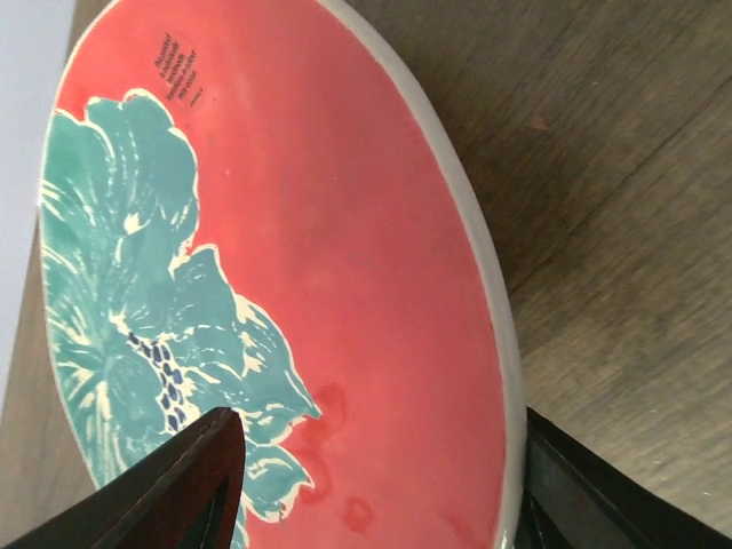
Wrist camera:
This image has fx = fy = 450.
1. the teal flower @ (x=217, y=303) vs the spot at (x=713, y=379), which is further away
The teal flower @ (x=217, y=303), it's more distant.
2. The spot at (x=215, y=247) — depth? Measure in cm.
That's 15 centimetres.
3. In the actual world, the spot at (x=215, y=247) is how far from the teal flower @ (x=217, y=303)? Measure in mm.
Looks like 19 millimetres.
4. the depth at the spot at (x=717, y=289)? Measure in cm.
Close to 10 centimetres.
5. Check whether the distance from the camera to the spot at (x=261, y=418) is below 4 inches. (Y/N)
N
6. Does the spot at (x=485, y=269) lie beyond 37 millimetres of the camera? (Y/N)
Y
